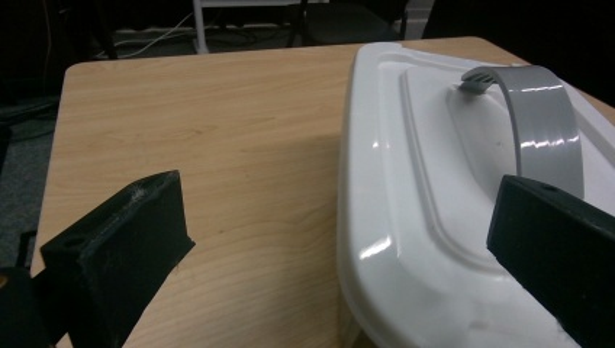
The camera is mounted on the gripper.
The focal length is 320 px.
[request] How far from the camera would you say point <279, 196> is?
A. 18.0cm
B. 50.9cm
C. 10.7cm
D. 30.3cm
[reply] D
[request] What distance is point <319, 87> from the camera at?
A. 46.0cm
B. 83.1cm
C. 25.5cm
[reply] A
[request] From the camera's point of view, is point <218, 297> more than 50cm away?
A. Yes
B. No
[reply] B
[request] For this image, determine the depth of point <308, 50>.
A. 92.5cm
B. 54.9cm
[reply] B
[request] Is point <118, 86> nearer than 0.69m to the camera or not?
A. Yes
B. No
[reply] A
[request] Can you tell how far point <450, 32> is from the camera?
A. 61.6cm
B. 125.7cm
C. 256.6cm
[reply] B
